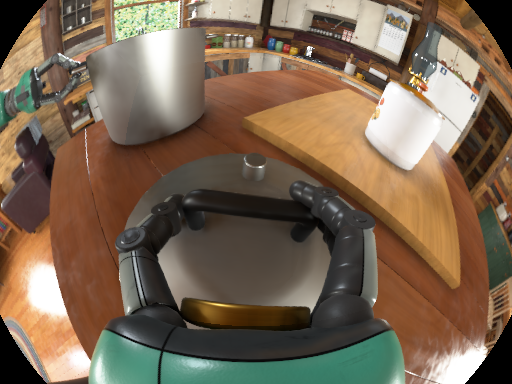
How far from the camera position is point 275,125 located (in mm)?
311

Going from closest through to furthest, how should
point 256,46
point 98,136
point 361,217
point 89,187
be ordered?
1. point 361,217
2. point 89,187
3. point 98,136
4. point 256,46

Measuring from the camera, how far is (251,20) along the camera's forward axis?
1.73 m

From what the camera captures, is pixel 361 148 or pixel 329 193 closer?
pixel 329 193

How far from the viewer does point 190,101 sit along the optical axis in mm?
277

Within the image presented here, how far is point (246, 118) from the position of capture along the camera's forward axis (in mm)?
317

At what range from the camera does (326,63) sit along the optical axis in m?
1.94

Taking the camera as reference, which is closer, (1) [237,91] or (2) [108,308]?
(2) [108,308]

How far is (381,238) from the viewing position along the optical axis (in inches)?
8.00

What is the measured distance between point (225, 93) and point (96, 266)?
52.4 centimetres

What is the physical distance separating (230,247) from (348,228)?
91 mm

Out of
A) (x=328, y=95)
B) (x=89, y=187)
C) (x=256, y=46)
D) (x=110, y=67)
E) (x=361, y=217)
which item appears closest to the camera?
(x=361, y=217)

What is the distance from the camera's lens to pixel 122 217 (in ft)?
0.58

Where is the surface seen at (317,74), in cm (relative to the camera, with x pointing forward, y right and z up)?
(97.4, 44.3, 84.6)

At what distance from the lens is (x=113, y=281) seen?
127 millimetres

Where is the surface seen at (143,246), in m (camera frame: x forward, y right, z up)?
(0.069, -0.055, -0.027)

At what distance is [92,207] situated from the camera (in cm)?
17.6

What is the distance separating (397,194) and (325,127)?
20.8 centimetres

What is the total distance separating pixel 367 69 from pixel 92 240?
10.206 feet

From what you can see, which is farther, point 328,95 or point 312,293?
point 328,95

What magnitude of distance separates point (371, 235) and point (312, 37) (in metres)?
3.30

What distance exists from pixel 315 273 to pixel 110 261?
0.22m

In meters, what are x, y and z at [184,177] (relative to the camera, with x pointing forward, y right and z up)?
(0.187, -0.083, 0.017)
